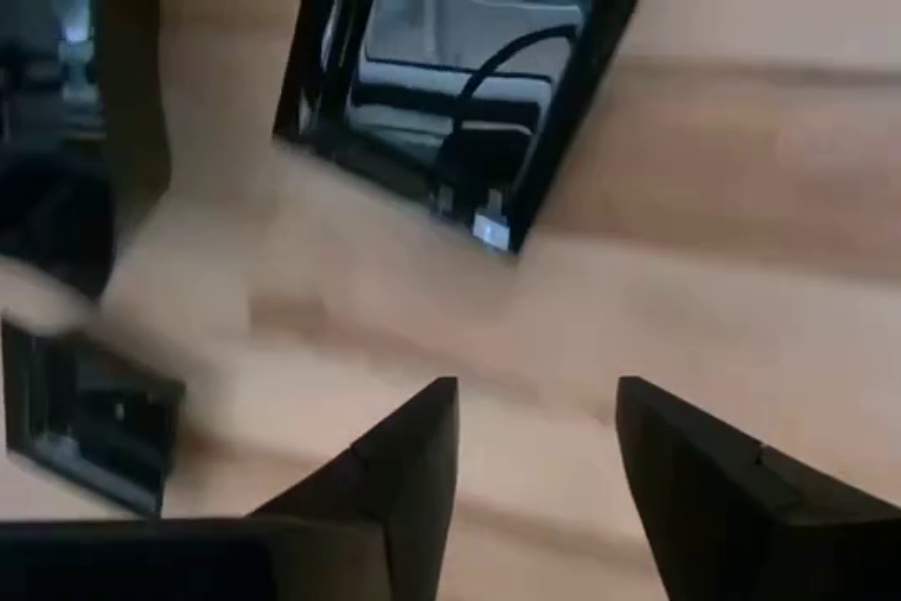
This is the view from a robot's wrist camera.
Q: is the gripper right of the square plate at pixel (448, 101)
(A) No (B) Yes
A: B
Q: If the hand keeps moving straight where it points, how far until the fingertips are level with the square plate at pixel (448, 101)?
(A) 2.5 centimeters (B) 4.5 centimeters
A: A
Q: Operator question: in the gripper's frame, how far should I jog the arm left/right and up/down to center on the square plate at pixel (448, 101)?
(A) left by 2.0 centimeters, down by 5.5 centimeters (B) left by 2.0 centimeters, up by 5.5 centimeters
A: B
